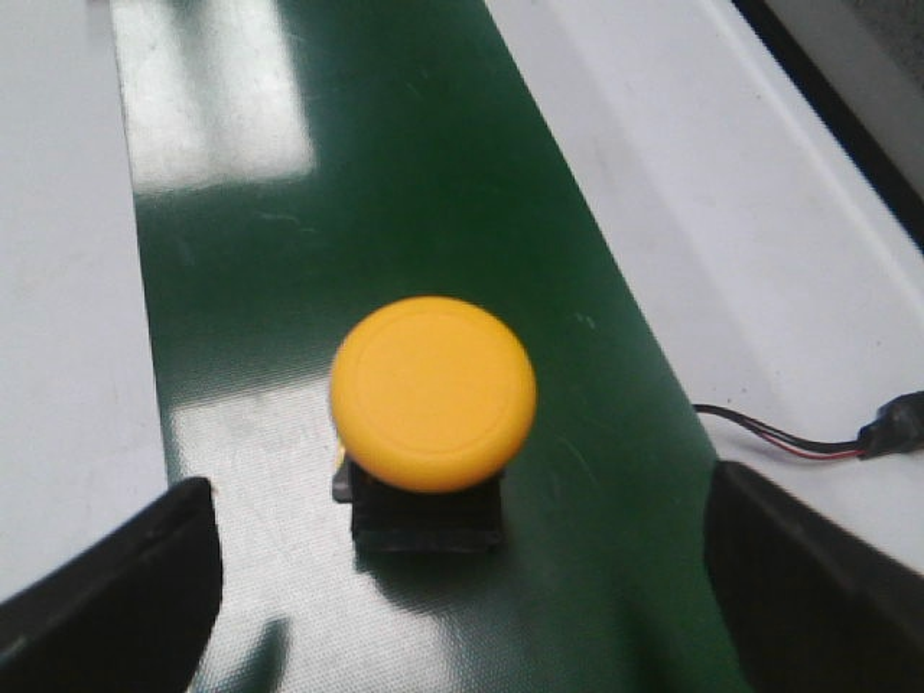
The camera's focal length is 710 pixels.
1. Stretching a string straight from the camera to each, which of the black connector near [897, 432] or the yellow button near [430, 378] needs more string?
the black connector
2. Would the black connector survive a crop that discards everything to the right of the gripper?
no
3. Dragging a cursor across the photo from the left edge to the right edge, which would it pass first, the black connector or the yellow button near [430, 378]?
the yellow button
